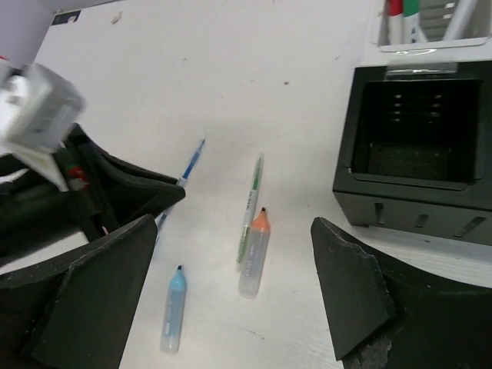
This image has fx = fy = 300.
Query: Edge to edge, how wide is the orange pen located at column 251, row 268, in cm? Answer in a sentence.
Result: In reality, the orange pen located at column 251, row 268 is 2 cm wide.
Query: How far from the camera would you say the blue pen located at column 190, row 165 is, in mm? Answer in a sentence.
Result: The blue pen located at column 190, row 165 is at a depth of 451 mm.
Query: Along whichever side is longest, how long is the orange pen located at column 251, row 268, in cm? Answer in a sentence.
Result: At its longest, the orange pen located at column 251, row 268 measures roughly 11 cm.
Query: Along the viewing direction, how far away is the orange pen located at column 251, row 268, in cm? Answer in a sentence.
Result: From where the picture was taken, the orange pen located at column 251, row 268 is about 35 cm away.
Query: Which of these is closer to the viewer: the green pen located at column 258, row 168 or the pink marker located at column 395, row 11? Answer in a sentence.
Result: Between the green pen located at column 258, row 168 and the pink marker located at column 395, row 11, the one more in the foreground is the pink marker.
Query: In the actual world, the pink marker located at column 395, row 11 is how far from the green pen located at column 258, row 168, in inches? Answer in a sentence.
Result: From the pink marker located at column 395, row 11 to the green pen located at column 258, row 168 it is 9 in.
